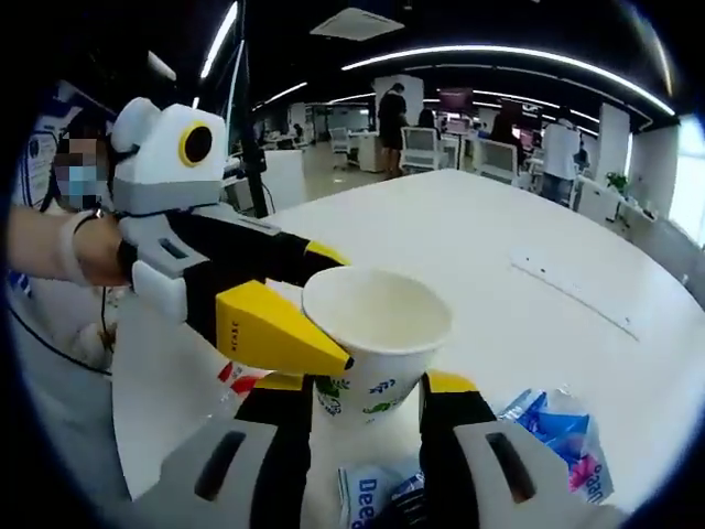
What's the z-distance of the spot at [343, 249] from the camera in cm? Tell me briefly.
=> Its depth is about 35.5 cm.
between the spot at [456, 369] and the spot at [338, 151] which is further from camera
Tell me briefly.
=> The spot at [338, 151] is more distant.
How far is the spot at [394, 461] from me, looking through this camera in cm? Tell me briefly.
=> 12.0 cm from the camera.
